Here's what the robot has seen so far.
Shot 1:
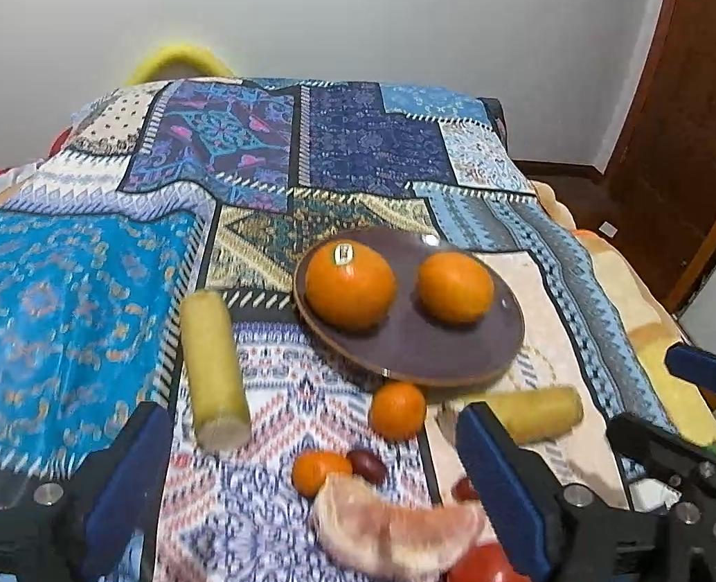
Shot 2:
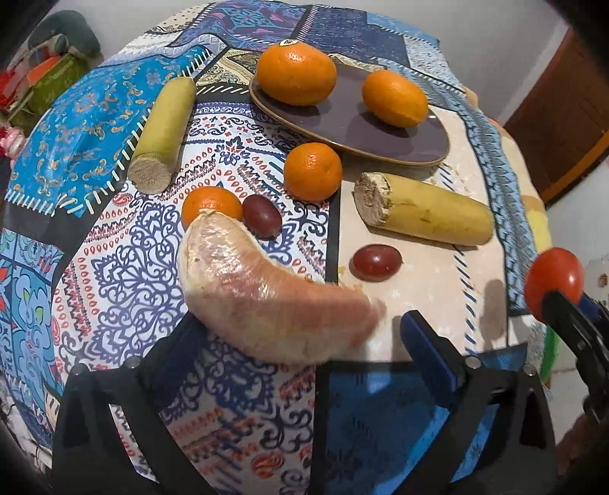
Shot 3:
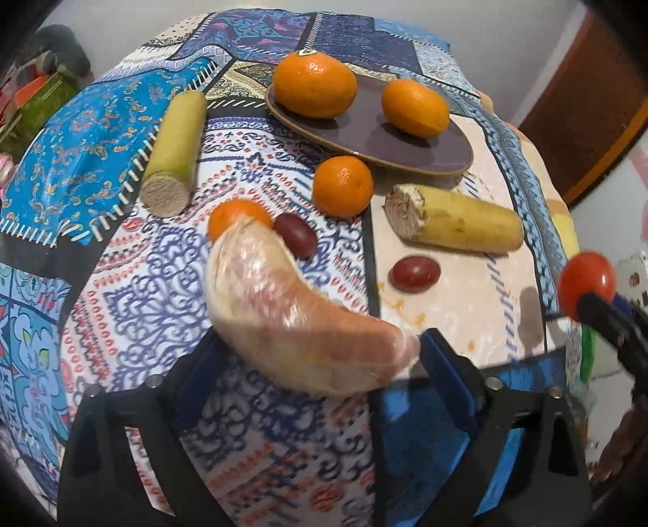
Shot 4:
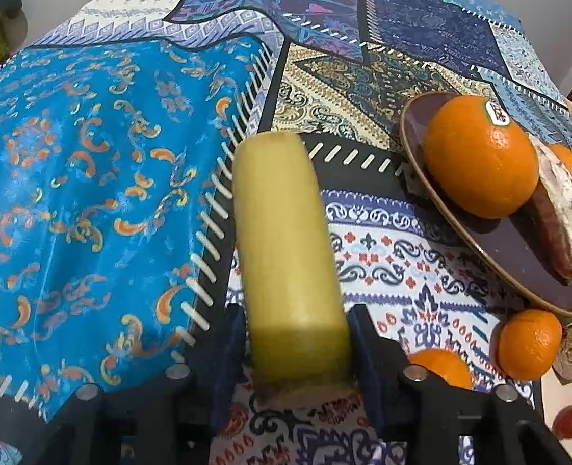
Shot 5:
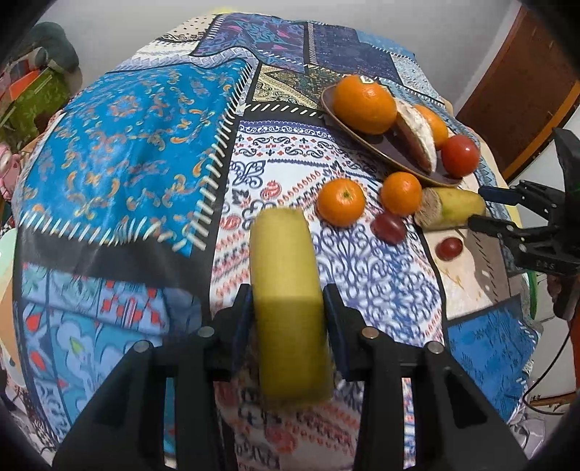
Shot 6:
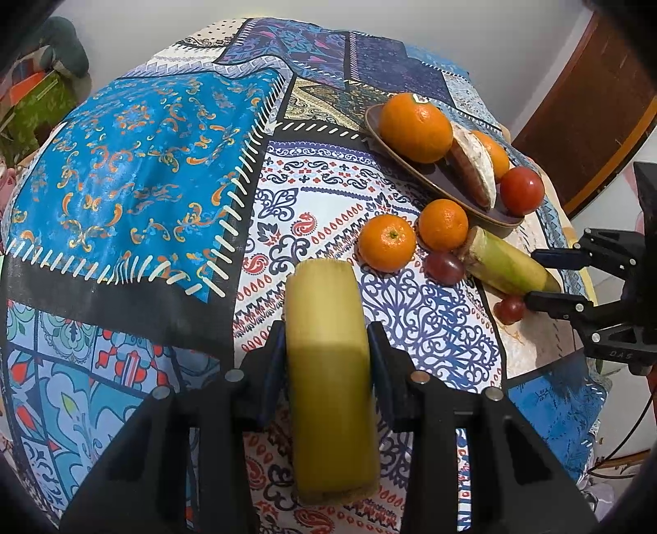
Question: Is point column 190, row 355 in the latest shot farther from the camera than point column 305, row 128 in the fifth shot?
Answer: No

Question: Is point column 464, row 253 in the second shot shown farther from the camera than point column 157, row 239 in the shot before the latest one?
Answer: Yes

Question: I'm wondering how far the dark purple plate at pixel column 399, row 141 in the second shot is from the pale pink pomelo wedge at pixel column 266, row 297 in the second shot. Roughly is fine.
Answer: Approximately 17 cm

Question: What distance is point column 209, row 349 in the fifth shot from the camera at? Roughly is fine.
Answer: Approximately 7 cm

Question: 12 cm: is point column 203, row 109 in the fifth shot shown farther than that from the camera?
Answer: Yes

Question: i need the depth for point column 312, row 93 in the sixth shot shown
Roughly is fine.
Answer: Approximately 24 cm

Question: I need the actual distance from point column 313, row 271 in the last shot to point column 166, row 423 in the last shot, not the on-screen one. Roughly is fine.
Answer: Approximately 8 cm

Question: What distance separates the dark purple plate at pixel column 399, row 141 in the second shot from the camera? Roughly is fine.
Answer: Approximately 18 cm

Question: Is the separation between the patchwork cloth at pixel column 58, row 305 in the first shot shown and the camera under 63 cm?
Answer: Yes

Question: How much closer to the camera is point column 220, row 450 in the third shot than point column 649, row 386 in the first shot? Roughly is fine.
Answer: 26 cm

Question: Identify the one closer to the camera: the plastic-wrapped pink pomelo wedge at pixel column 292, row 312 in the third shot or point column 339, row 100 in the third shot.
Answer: The plastic-wrapped pink pomelo wedge at pixel column 292, row 312 in the third shot

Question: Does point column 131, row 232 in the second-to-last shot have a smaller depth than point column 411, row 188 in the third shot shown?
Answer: Yes

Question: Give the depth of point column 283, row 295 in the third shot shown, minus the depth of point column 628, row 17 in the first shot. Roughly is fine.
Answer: -134 cm

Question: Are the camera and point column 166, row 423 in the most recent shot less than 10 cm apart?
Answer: Yes

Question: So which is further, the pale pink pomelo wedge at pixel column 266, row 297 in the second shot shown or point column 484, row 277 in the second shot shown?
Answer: Point column 484, row 277 in the second shot shown

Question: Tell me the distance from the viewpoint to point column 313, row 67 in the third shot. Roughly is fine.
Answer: Approximately 14 cm

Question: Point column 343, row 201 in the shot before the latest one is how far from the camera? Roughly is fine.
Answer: Approximately 14 cm

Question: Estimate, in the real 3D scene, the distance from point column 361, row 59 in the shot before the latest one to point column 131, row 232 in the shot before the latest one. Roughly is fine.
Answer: Approximately 50 cm

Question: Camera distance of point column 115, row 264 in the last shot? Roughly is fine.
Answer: Approximately 10 cm

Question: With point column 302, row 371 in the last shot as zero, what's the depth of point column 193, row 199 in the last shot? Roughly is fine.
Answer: Approximately 5 cm

